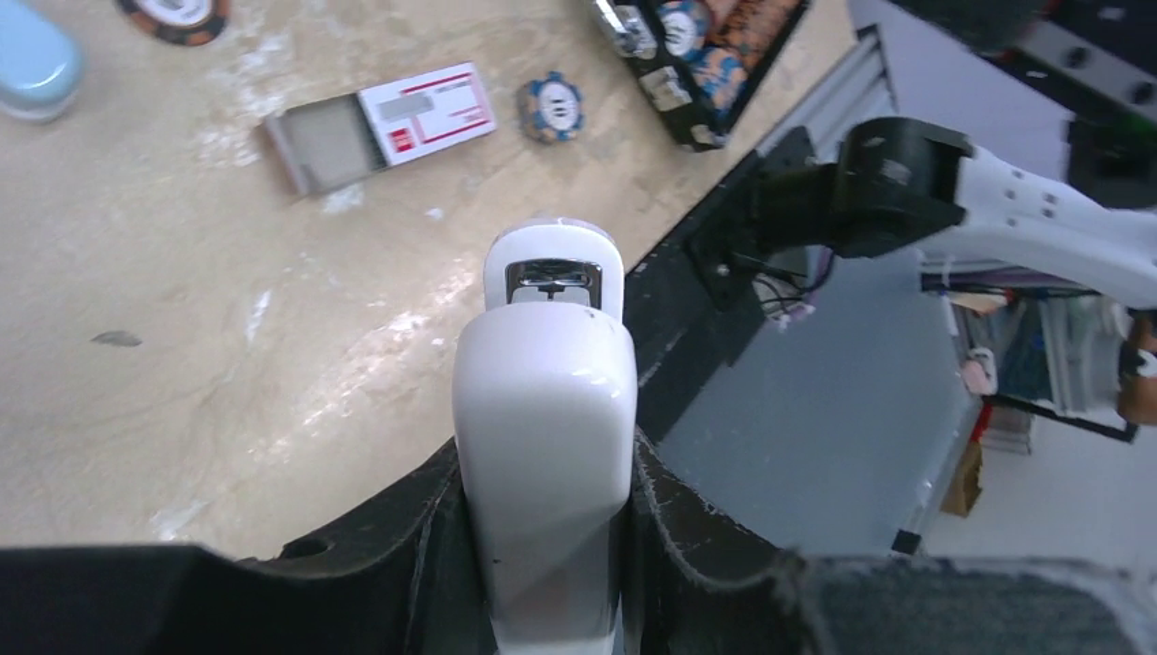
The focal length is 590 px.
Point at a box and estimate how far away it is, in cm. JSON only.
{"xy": [367, 130], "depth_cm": 28.0}
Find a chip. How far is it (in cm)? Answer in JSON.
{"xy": [551, 116], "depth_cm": 34.2}
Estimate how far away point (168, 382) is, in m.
0.241
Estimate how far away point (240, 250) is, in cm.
25.6
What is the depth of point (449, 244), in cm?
32.1
